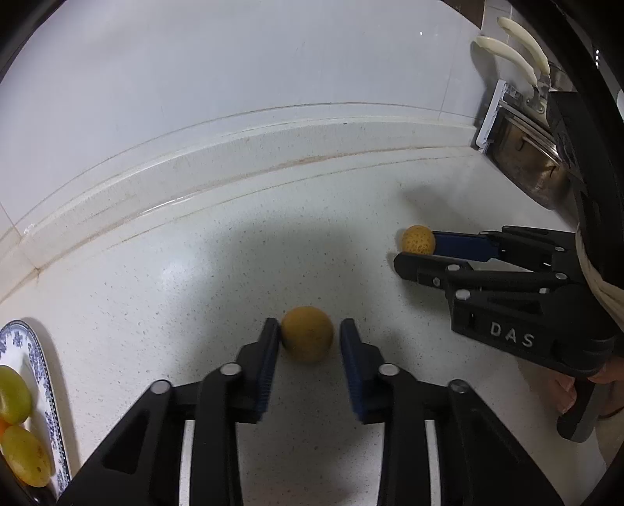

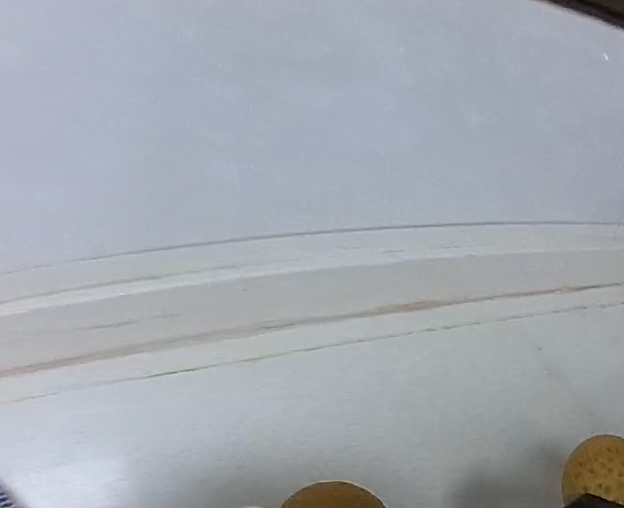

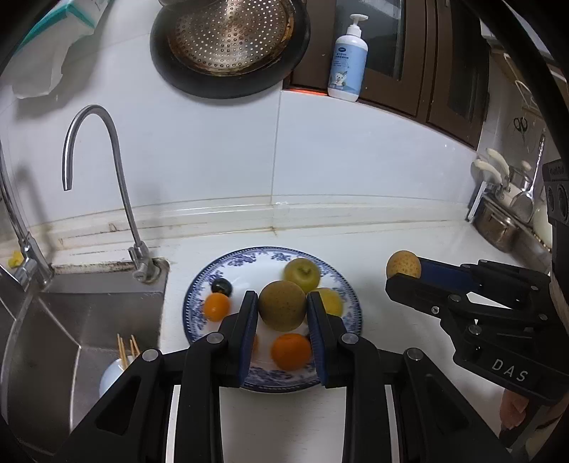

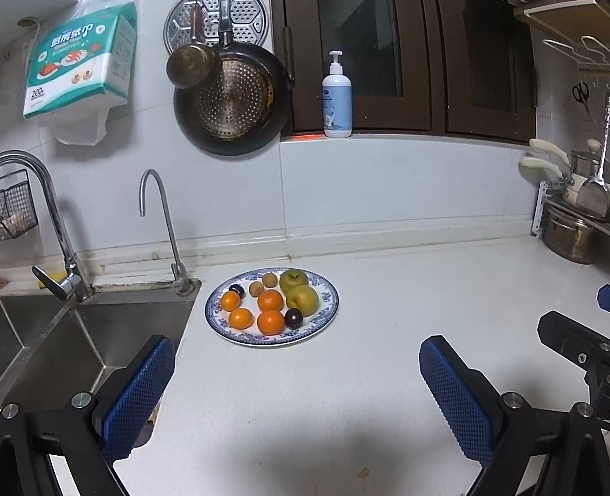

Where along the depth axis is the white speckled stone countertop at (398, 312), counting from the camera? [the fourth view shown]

46.2 cm

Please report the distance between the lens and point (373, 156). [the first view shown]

26.6 cm

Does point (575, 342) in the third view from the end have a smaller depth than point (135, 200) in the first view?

no

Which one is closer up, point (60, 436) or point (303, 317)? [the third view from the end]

point (60, 436)

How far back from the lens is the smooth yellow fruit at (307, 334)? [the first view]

11.1 cm

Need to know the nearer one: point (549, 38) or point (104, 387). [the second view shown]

point (104, 387)

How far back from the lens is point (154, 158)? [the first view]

16.6 cm

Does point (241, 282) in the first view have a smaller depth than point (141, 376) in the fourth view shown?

no

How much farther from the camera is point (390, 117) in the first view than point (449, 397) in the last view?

17.1 cm

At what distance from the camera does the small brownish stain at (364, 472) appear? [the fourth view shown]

22.6 cm

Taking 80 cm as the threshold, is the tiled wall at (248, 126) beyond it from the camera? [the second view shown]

no

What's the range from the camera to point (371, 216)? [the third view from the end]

40.1 cm

